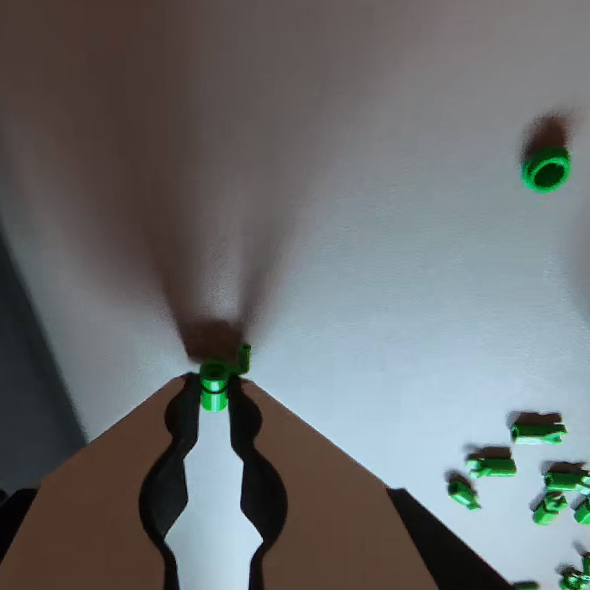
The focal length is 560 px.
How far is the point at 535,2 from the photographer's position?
105mm

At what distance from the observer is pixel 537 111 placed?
0.115 m

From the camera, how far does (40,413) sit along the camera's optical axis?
0.141 m

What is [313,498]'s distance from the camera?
0.089 meters

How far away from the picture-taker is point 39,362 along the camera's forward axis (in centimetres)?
13.8

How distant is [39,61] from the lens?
10.4 centimetres

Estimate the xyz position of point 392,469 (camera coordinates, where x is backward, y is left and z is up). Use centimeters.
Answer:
(-18.3, -3.2, -6.0)

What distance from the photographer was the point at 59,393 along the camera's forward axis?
15.0cm

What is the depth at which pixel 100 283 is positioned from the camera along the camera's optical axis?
13.3cm

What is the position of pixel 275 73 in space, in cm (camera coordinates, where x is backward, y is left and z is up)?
(-10.8, 0.5, 3.5)

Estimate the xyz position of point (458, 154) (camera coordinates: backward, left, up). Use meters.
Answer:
(-0.119, -0.029, 0.023)

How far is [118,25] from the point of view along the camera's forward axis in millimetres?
102
